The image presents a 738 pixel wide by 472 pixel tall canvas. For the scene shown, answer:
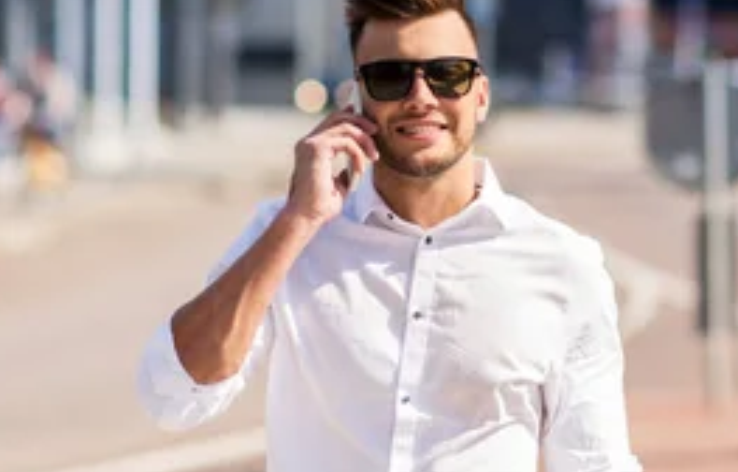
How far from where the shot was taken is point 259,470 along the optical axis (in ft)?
50.9

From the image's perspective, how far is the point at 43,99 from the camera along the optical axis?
4246cm

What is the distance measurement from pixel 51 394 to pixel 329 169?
52.1 ft

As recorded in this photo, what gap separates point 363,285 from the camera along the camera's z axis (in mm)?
3984

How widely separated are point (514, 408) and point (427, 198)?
0.97 feet

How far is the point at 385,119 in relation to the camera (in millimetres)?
3929

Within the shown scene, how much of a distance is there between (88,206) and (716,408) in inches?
1036

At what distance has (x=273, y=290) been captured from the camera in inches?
153

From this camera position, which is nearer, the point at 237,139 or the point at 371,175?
the point at 371,175

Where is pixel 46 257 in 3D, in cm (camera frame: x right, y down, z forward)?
(-337, 22, 3364)

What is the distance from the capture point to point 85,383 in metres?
20.3

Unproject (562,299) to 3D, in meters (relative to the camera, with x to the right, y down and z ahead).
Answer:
(0.24, 0.08, 4.04)

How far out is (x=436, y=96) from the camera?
154 inches

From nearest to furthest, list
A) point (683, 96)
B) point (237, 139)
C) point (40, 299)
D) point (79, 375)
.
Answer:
1. point (683, 96)
2. point (79, 375)
3. point (40, 299)
4. point (237, 139)

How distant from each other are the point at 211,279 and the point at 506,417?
0.41 metres

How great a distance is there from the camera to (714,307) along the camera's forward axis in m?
17.4

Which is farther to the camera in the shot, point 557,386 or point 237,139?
point 237,139

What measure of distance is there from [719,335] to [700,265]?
1.52ft

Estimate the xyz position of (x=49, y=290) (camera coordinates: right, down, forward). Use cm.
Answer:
(-284, 49, 2855)

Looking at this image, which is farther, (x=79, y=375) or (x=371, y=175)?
(x=79, y=375)

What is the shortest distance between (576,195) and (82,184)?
25.5 ft

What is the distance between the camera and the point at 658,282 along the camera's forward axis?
30326mm

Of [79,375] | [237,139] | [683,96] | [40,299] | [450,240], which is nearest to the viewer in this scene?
[450,240]
